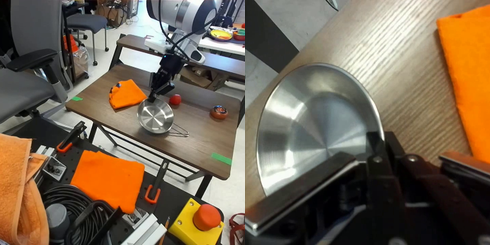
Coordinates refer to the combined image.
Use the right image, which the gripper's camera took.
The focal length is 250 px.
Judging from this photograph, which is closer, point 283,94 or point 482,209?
point 482,209

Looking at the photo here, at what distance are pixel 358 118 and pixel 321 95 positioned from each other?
0.04 meters

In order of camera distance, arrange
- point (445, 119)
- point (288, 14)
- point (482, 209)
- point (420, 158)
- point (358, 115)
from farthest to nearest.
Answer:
point (288, 14) > point (445, 119) > point (358, 115) > point (420, 158) > point (482, 209)

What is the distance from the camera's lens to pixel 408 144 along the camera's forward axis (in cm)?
24.5

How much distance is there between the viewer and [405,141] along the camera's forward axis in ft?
0.81

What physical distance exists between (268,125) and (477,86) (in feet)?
0.61

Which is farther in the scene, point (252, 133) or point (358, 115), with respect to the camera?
point (252, 133)

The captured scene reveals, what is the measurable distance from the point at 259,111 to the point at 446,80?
0.642 feet

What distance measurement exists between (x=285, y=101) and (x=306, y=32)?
93.9 cm

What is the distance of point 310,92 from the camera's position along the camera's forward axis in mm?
199

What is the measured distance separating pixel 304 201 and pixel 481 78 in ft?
0.66

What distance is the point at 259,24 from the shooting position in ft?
1.52

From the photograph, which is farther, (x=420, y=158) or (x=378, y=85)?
(x=378, y=85)

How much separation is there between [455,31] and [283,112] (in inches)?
6.78

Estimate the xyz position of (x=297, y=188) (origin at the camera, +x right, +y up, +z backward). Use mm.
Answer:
(-29, -27, -101)

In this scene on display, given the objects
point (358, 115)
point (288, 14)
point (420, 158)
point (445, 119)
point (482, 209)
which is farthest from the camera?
point (288, 14)

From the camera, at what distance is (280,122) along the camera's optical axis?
20.6cm

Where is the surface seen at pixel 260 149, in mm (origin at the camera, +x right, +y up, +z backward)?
(-91, -23, -203)

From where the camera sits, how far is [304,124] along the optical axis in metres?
0.20

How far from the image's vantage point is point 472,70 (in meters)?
0.24

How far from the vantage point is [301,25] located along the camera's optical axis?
105.1cm

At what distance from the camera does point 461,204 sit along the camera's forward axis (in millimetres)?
91

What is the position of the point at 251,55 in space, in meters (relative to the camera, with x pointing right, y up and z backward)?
(-0.526, 0.306, -1.080)
